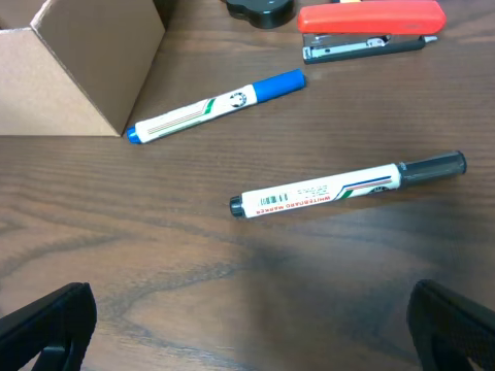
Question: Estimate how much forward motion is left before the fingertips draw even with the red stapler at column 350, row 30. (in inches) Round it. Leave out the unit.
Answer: 8

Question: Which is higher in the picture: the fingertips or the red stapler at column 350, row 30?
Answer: the red stapler at column 350, row 30

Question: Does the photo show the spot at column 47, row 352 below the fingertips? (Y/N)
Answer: Y

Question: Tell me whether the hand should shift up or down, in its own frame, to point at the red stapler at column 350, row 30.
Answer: up

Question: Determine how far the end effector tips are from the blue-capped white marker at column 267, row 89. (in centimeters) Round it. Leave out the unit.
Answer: 19

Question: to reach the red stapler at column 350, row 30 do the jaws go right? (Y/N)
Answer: Y

